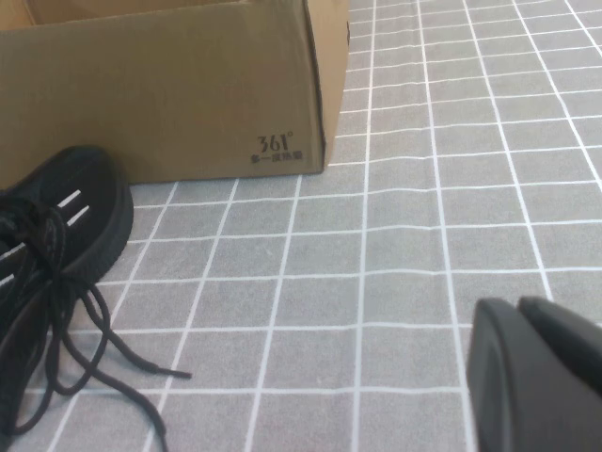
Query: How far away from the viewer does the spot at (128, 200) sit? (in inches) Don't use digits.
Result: Sixteen inches.
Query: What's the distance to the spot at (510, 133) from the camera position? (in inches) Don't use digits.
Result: Sixteen inches.
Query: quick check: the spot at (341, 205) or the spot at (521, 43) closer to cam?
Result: The spot at (341, 205).
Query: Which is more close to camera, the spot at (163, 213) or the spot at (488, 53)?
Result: The spot at (163, 213).
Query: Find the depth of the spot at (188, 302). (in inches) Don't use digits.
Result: Thirteen inches.
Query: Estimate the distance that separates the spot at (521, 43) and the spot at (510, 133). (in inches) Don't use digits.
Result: Six inches.
